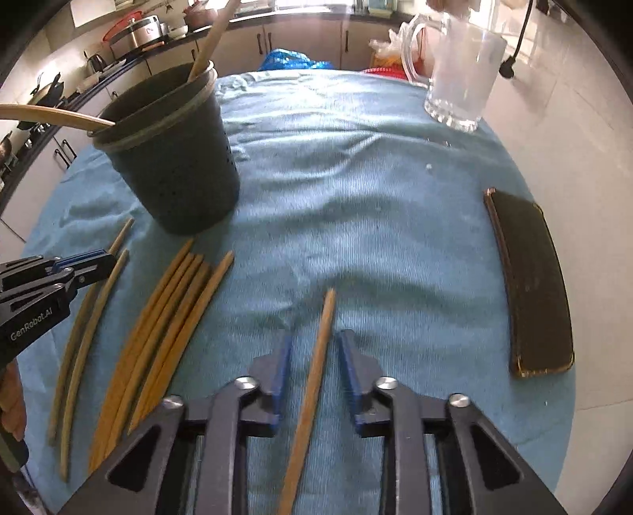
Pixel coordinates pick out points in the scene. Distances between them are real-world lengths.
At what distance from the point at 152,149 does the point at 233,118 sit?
180 mm

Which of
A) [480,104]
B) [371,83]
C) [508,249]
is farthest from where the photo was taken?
[371,83]

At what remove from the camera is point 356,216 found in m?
0.162

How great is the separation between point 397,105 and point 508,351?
0.293 meters

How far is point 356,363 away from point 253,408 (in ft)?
0.145

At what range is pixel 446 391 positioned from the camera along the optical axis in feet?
0.368

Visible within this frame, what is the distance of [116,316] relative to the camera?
0.133m

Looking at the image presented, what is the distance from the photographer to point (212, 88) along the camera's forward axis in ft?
0.306

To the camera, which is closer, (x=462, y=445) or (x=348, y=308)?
(x=462, y=445)

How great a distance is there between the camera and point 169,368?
116 millimetres

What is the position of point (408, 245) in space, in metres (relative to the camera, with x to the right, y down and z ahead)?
(0.064, -0.019, 0.152)

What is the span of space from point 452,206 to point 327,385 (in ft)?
0.531

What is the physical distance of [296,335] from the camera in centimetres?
12.9

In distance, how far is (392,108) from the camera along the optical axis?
0.766 feet

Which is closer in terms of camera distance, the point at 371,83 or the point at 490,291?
the point at 490,291

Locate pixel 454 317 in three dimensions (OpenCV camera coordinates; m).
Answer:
(0.089, 0.027, 0.131)

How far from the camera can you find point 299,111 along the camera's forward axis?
0.739 feet
